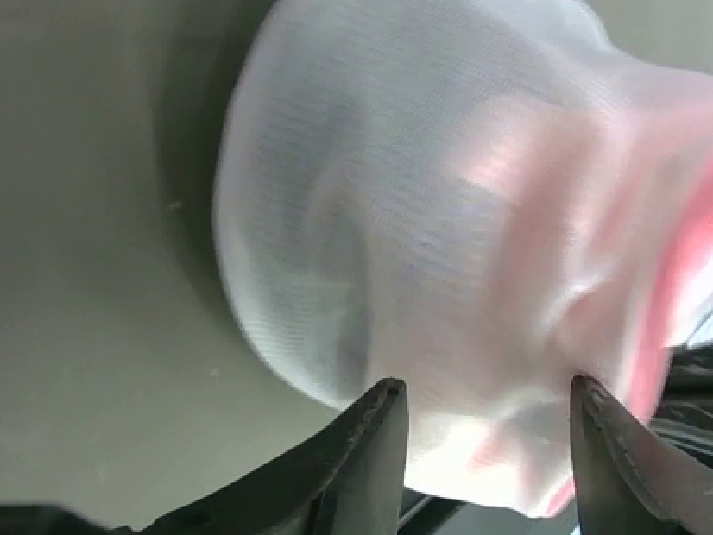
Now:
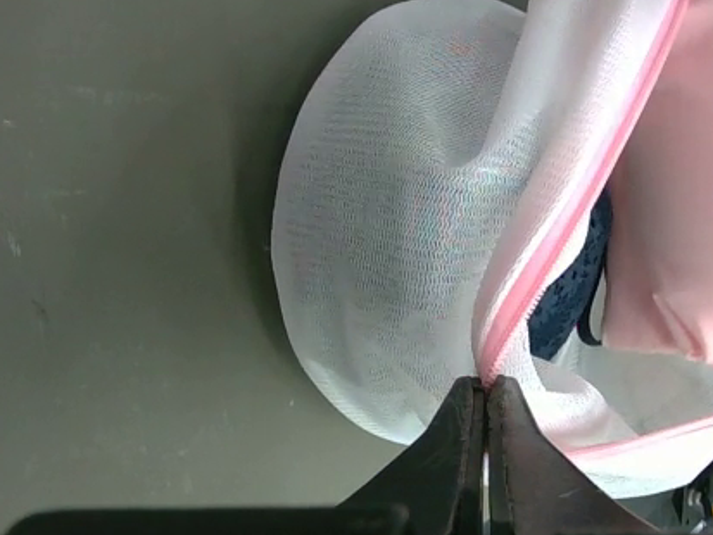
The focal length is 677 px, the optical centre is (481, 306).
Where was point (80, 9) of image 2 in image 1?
out of view
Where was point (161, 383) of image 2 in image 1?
[60, 368]
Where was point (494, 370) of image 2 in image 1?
moved
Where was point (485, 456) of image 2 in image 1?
on the gripper
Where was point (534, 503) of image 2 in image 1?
on the gripper
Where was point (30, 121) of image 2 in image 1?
out of view
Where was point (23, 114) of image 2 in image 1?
out of view
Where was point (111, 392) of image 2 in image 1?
out of view
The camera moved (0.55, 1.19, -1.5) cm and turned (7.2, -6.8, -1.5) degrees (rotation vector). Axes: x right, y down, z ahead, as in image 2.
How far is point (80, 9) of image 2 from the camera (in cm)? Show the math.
Same point in image 1: out of view, so can't triangulate
Depth by eye ≈ 15.2 cm
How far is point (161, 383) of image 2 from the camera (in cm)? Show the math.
Same point in image 1: (60, 368)
Lens distortion: small
With the camera's turn undone = (60, 368) rotated by (-7.2, 6.8, 1.5) degrees = (156, 439)
Shift in y = 439 - 383 = 56 px
Pixels from centre = 439 - 306 = 133 px
Depth = (focal length * move down - pixels from centre * move ahead) / shift = (677 * 1.19 - 133 * (-1.5)) / 56 = (805.63 - (-199.5)) / 56 = 1005.13 / 56 = 17.9 cm
